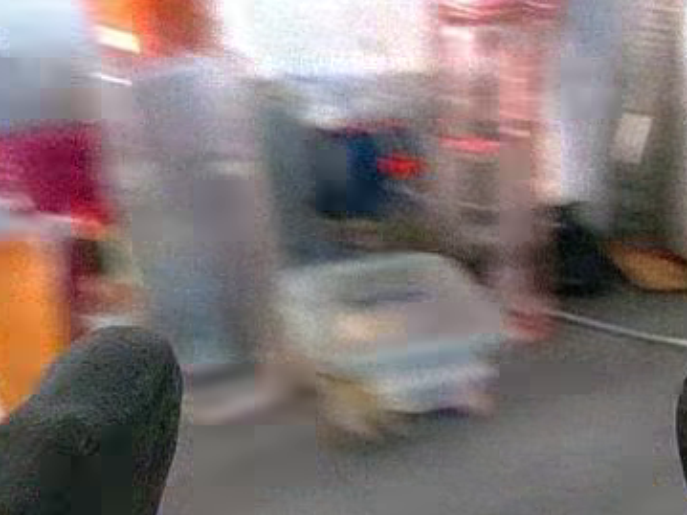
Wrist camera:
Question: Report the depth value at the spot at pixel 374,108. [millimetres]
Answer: Estimated at 557 mm.

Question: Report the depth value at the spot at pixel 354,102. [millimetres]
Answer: Estimated at 577 mm.

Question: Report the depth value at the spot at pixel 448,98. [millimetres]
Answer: Estimated at 471 mm.

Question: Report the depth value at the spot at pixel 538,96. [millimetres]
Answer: Estimated at 488 mm.

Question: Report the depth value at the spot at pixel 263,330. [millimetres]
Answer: Estimated at 436 mm.

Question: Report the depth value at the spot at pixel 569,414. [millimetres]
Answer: Estimated at 398 mm.

